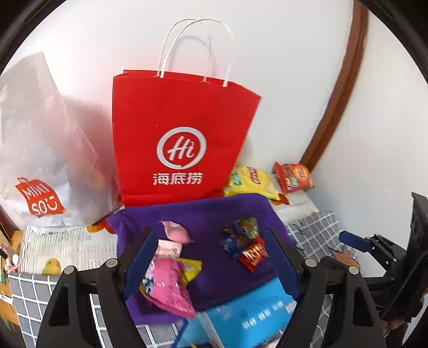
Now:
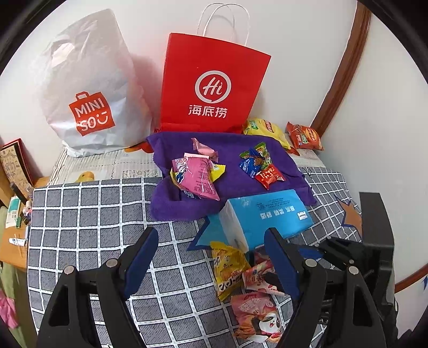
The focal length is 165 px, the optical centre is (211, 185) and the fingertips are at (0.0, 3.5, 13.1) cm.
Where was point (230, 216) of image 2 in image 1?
[209, 328]
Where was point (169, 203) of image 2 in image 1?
[141, 317]
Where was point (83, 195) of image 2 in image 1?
[53, 292]
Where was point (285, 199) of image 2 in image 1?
[272, 295]
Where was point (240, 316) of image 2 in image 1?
out of view
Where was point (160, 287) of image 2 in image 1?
out of view
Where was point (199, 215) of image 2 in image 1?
[176, 320]
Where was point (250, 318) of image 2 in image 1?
out of view
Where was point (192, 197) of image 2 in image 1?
[164, 310]
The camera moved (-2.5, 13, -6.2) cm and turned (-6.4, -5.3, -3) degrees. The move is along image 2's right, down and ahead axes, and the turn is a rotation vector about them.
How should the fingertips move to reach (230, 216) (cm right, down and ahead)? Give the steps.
Same point in image 1: (209, 328)
Lens distortion: too large to triangulate
Depth: about 25.1 cm
Right of the camera = (x - centre x) * depth / focal length = (230 - 211) * 25.1 / 165 = 2.9 cm
Down from the camera = (y - centre y) * depth / focal length = (216 - 185) * 25.1 / 165 = 4.7 cm
Offset = (right, down, depth) - fingertips = (2.9, 4.7, 25.1) - (0.0, 3.5, 13.1) = (2.9, 1.2, 12.0) cm
Would closing now pinch that exact spot? no
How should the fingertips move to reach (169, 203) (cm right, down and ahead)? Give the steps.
Same point in image 1: (141, 317)
Lens distortion: too large to triangulate
Depth: about 24.6 cm
Right of the camera: about -6.4 cm
Down from the camera: about 2.8 cm
Offset = (right, down, depth) - fingertips = (-6.4, 2.8, 24.6) - (0.0, 3.5, 13.1) = (-6.4, -0.7, 11.5) cm
Would closing now pinch that exact spot? no
